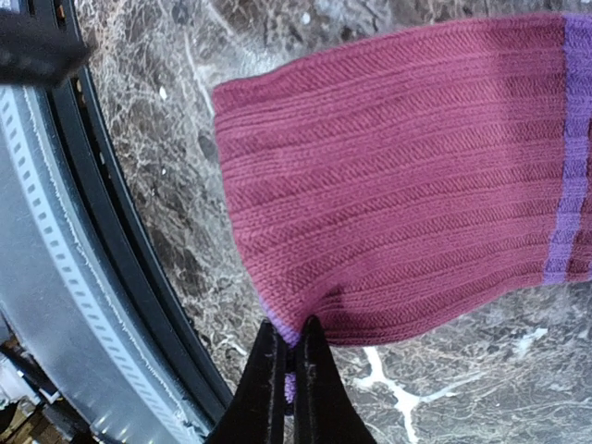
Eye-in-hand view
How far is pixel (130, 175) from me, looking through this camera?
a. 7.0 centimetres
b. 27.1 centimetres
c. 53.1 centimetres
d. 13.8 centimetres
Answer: d
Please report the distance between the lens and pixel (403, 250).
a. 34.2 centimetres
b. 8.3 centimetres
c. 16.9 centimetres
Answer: b
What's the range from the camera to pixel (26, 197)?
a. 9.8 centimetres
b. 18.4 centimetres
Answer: b
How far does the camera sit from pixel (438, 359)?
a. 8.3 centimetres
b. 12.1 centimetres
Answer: b
